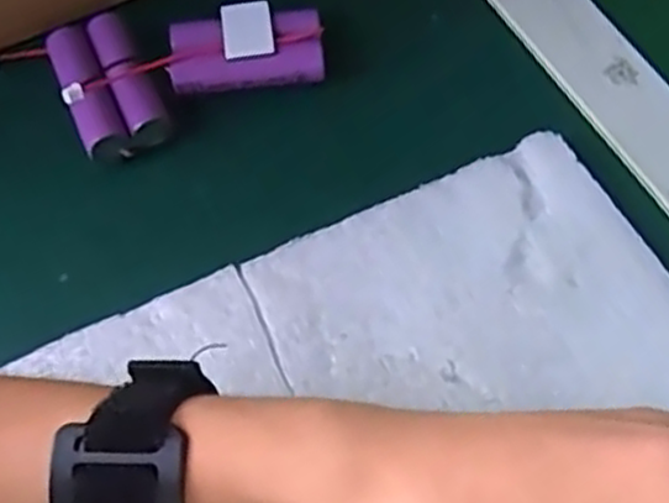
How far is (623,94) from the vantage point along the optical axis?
38.7cm

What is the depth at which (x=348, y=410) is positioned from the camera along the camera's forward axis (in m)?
0.236

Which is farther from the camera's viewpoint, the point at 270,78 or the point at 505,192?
the point at 270,78

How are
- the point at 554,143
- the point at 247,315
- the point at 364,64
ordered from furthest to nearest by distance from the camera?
the point at 364,64
the point at 554,143
the point at 247,315

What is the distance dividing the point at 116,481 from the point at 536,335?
0.522ft

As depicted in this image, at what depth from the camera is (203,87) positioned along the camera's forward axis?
38.5cm

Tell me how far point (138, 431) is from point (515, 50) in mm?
257

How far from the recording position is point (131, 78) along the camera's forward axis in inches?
14.63

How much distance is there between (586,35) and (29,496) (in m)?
0.306

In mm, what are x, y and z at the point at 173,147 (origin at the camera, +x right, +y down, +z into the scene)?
(-68, -43, 375)

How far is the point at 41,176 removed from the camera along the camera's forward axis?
36.9cm

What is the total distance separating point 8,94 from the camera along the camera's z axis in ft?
1.306

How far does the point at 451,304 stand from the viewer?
32.1cm

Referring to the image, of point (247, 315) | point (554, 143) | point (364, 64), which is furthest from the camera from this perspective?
point (364, 64)

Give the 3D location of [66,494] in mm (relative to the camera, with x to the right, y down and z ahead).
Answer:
(-70, 63, 227)

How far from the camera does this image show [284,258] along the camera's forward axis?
340 mm

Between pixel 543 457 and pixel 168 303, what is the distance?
6.57 inches

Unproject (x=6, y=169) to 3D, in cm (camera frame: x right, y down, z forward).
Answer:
(-13.7, -3.4, 37.2)

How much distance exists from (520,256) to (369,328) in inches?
2.51

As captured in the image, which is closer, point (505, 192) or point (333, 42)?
point (505, 192)

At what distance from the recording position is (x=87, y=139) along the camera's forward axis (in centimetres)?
35.9

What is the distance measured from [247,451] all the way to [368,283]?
0.389 feet

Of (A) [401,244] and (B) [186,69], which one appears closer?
(A) [401,244]
